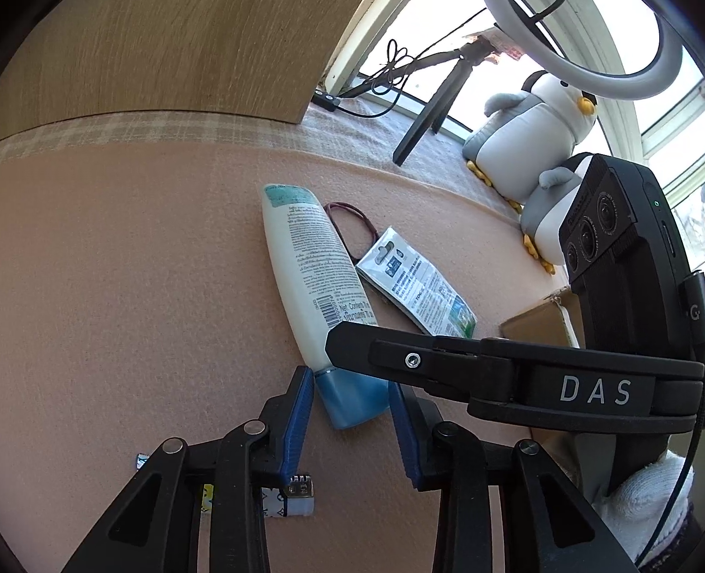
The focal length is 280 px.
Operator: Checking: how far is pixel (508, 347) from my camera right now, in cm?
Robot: Pixel (508, 347) sits about 6.4 cm away.
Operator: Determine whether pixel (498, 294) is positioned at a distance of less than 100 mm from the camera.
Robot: No.
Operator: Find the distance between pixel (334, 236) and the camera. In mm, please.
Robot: Depth: 158 mm.
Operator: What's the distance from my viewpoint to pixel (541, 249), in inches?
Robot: It's roughly 14.3 in from the lens.
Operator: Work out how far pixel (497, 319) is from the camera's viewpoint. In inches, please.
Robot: Close to 9.6 in.
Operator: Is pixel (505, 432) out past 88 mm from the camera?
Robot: Yes.
